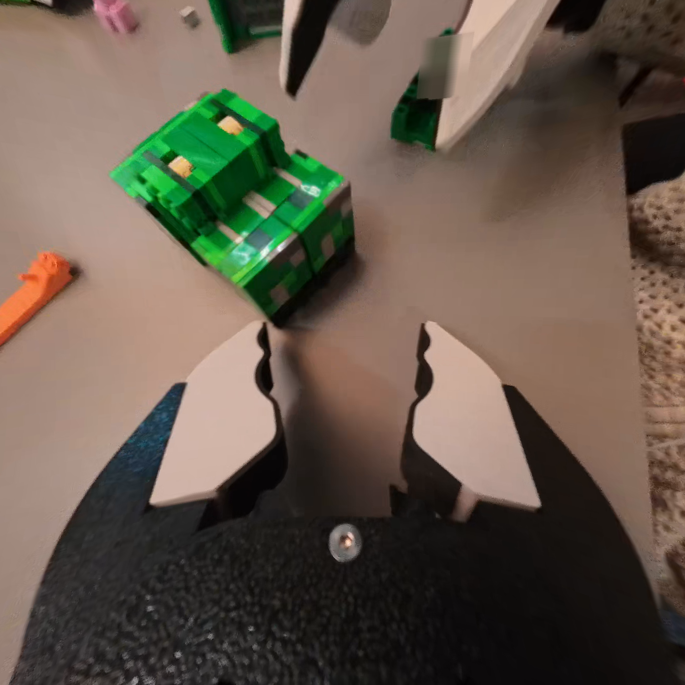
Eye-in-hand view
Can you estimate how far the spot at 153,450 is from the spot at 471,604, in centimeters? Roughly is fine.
7 cm
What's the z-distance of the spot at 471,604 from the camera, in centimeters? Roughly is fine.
4 cm
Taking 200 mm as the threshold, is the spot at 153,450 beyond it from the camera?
no
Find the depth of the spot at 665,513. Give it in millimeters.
136 mm
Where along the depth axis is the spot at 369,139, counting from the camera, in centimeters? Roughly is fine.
19 cm
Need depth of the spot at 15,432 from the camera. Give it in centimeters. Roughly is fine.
15 cm
